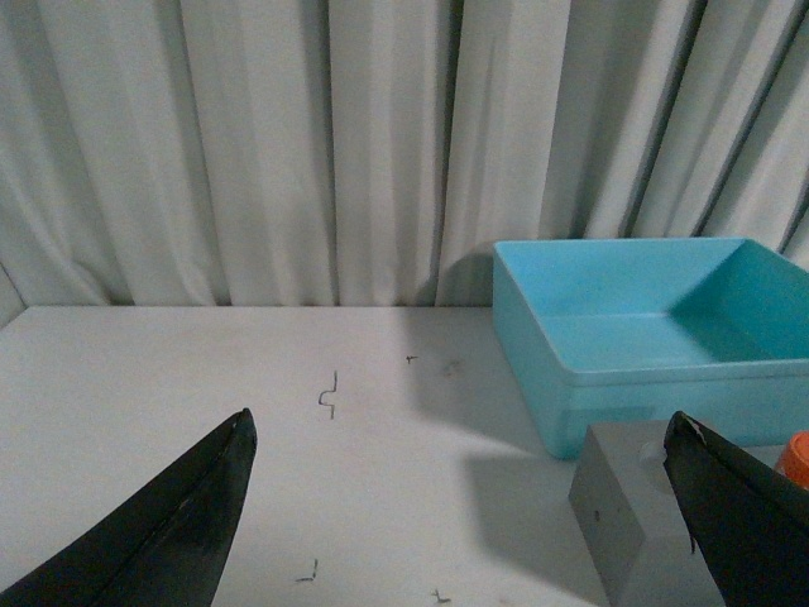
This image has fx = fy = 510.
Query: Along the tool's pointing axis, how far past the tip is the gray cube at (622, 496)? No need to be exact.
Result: 13cm
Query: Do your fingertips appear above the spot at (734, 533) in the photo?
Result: Yes
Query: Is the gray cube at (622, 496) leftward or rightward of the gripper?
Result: Right
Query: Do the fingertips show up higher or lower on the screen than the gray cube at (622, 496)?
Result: Higher
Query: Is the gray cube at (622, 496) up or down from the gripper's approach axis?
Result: Down
